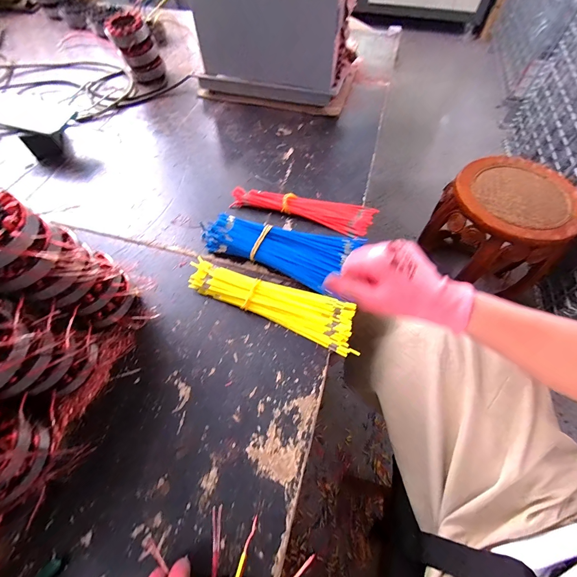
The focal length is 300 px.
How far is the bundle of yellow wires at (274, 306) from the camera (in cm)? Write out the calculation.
Endpoints: (190, 262), (351, 332)
Physical size: about 24.9 cm
Size in the image = sqrt((351 - 190)^2 + (332 - 262)^2) = 176 px
Distance = focal length * physical size / size in the image = 300 * 24.9 / 176 = 42.4 cm
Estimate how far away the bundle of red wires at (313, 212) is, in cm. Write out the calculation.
Endpoints: (232, 198), (372, 224)
Physical size: about 24.7 cm
Size in the image = sqrt((372 - 232)^2 + (224 - 198)^2) = 142 px
Distance = focal length * physical size / size in the image = 300 * 24.7 / 142 = 52.2 cm
